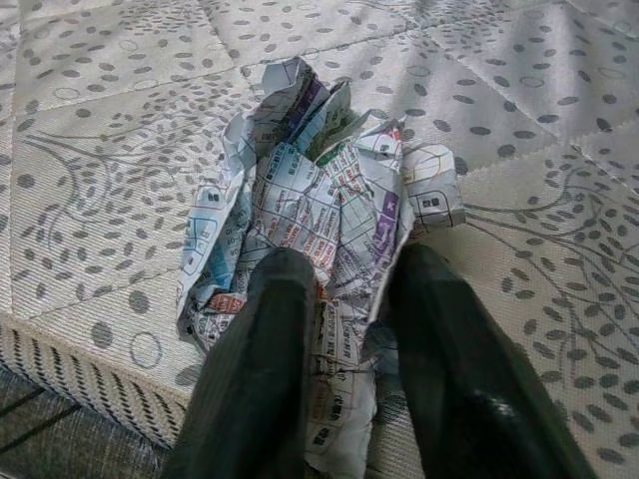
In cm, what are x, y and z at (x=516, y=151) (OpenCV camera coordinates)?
(7.2, -3.1, 14.7)

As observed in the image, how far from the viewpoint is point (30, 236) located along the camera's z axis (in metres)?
0.119

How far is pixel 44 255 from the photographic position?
11.5cm

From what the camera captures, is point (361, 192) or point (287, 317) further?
point (361, 192)

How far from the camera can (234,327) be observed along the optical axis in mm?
70

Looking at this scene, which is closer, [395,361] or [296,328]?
[296,328]

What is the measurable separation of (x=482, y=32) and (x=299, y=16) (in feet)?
0.308

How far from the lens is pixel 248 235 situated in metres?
0.111

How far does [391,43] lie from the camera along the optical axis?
196 millimetres

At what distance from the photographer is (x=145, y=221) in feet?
0.408

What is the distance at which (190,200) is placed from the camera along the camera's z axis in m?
0.130

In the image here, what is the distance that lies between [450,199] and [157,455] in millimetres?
93

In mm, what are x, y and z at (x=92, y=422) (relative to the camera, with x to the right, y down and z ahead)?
(-51, 42, 92)

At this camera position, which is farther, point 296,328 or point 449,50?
point 449,50

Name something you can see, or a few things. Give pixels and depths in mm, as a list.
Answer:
- crumpled printed wrapper (319,216): 111 mm

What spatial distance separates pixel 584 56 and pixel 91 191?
21.9 centimetres

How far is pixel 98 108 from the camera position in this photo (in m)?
0.162

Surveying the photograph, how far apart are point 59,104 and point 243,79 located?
0.243 feet
